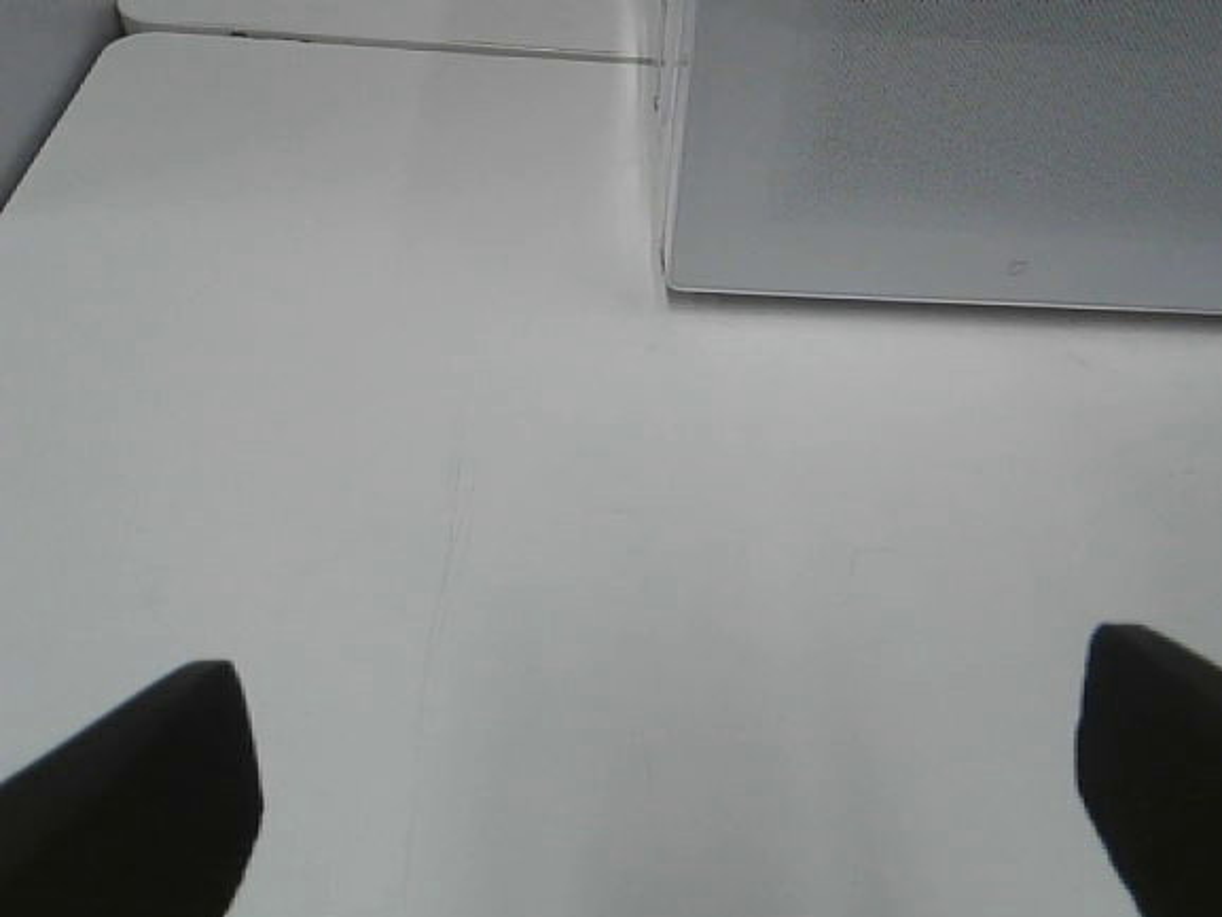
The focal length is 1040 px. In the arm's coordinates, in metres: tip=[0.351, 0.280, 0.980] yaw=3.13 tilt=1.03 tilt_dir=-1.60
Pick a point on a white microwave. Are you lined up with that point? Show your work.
White microwave: at (1051, 153)
Spot straight below the gripper: below the image
Gap right in the image ≈ 0.183 m
Gap up in the image ≈ 0.360 m
Image right, in the arm's axes = (cos(yaw), sin(yaw)) = (cos(3.13), sin(3.13)) = (-1.000, 0.012)
Image up, in the arm's axes = (-sin(yaw), cos(yaw)) = (-0.012, -1.000)
Move = gap right × image right + gap up × image up = 0.183 × (-1.000, 0.012) + 0.360 × (-0.012, -1.000) = (-0.187, -0.358) m
New position = tip + move = (0.351, 0.280) + (-0.187, -0.358) = (0.164, -0.078) m
Length of the move = √((-0.187)² + (-0.358)²) = 0.404 m
Lined up (within 0.02 m)? 0.404 ≥ 0.02, so no
